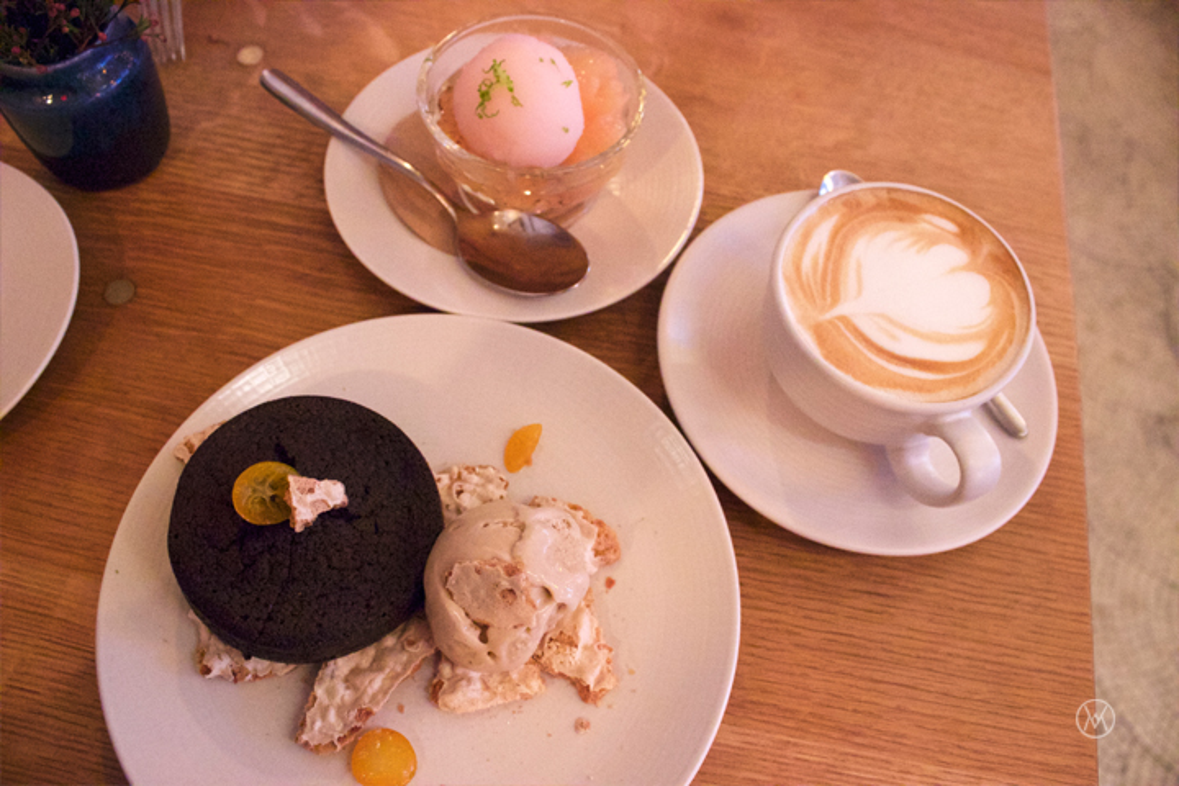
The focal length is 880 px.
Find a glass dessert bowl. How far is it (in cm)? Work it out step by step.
Position in the image: (531, 113)
Edge pixels: (418, 92), (636, 131)
Size in the image = √((636 − 418)² + (131 − 92)²) = 221 px
Physical size ≈ 9.5 cm
Depth = focal length × physical size / size in the image = 880 × 9.5 / 221 = 37.8 cm
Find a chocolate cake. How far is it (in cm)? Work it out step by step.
Position in the image: (316, 560)
Edge pixels: (198, 616), (415, 449)
Size in the image = √((415 − 198)² + (616 − 449)²) = 274 px
Physical size ≈ 9.2 cm
Depth = focal length × physical size / size in the image = 880 × 9.2 / 274 = 29.5 cm
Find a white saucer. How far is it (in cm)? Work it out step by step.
Position in the image: (786, 438)
Edge pixels: (662, 303), (983, 536)
Size in the image = √((983 − 662)² + (536 − 303)²) = 397 px
Physical size ≈ 15.7 cm
Depth = focal length × physical size / size in the image = 880 × 15.7 / 397 = 34.8 cm
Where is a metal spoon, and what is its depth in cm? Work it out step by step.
Position in the image: (477, 233)
Edge pixels: (261, 79), (572, 285)
Size in the image = √((572 − 261)² + (285 − 79)²) = 373 px
Physical size ≈ 15.7 cm
Depth = focal length × physical size / size in the image = 880 × 15.7 / 373 = 37.0 cm
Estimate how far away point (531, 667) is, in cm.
30.4
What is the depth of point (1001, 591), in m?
0.345
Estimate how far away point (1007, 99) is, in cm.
47.1
